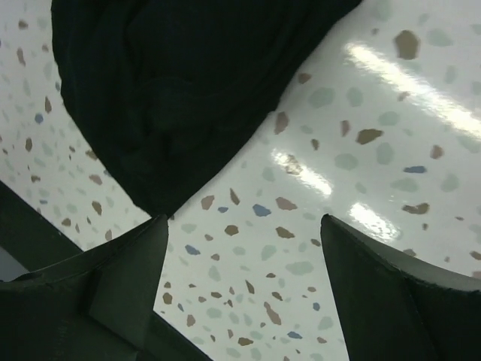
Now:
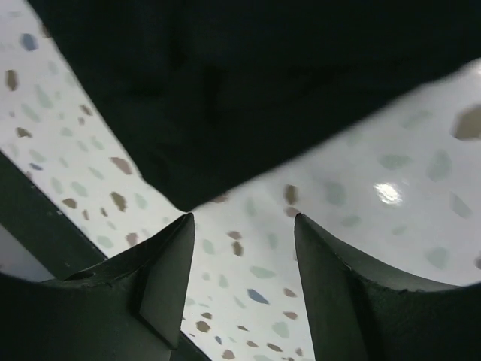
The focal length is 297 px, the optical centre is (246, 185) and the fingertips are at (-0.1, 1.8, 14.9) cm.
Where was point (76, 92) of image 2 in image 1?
[66, 139]
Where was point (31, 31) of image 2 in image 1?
[40, 111]
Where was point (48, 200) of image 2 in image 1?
[52, 225]
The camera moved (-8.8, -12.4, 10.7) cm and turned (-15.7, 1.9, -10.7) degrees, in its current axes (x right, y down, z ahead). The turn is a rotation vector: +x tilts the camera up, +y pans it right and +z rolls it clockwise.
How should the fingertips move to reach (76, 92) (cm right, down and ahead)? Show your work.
Match in image 1: (66, 139)
Lens distortion: small
Corrected for the turn = (66, 139) rotated by (15.7, -1.9, 10.7) degrees = (54, 8)
Parallax in y = 8 - 92 = -84 px
Pixels from centre = 8 - 185 = -177 px
Depth = (focal length * move down - pixels from centre * move ahead) / parallax = (297 * (-12.4) - (-177) * 10.7) / (-84) = (-3682.8 - (-1893.9)) / (-84) = -1788.9 / (-84) = 21.3 cm
Right of the camera ~ -12.4 cm
Down from the camera ~ -6.7 cm
Offset = (right, down, depth) - fingertips = (-12.4, -6.7, 21.3) - (-0.1, 1.8, 14.9) = (-12.3, -8.5, 6.4) cm
Between the fingers? no
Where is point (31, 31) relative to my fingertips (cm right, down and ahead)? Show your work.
Match in image 1: (40, 111)
Lens distortion: small
Corrected for the turn = (40, 111) rotated by (15.7, -1.9, 10.7) degrees = (23, -34)
Parallax in y = -34 - 31 = -65 px
Pixels from centre = -34 - 185 = -219 px
Depth = (focal length * move down - pixels from centre * move ahead) / parallax = (297 * (-12.4) - (-219) * 10.7) / (-65) = (-3682.8 - (-2343.3)) / (-65) = -1339.5 / (-65) = 20.6 cm
Right of the camera ~ -15.2 cm
Down from the camera ~ -10.8 cm
Offset = (right, down, depth) - fingertips = (-15.2, -10.8, 20.6) - (-0.1, 1.8, 14.9) = (-15.1, -12.6, 5.7) cm
Between the fingers? no
